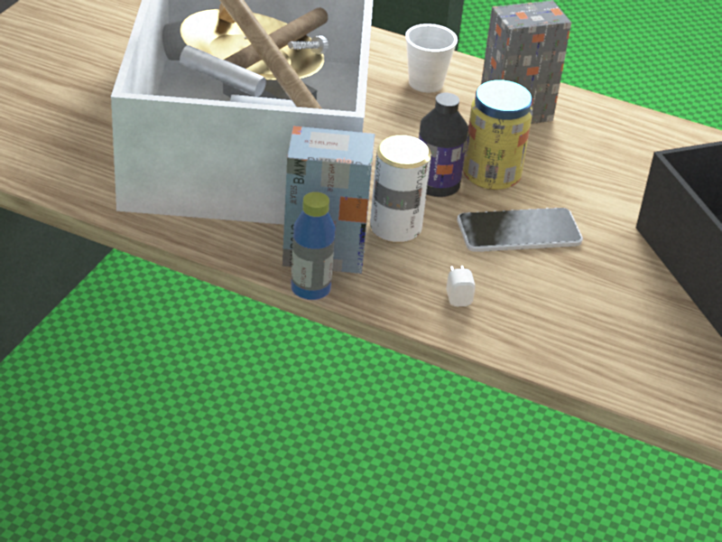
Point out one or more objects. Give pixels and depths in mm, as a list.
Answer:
- phone (519, 229): 1829 mm

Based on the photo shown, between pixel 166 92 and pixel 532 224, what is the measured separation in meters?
0.558

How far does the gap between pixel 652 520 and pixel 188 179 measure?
1.016 metres

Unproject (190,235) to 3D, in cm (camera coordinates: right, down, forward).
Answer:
(-21.1, -4.4, 178.8)

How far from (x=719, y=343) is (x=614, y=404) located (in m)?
0.179

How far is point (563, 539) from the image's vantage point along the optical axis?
2283 millimetres

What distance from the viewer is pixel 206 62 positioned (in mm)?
1795

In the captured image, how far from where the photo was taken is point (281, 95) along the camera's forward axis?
1.961 meters

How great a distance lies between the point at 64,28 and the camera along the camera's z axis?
7.031 ft

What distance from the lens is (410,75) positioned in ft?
6.806

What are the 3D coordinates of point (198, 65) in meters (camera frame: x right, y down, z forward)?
(-0.203, -0.256, 1.799)

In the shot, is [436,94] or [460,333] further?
[436,94]

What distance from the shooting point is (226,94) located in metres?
2.027

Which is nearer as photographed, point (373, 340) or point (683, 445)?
point (683, 445)

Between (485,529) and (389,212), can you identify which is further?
(485,529)

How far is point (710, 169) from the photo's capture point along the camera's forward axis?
6.010 feet

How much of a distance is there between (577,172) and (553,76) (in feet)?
0.474

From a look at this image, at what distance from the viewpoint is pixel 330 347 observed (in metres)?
2.589
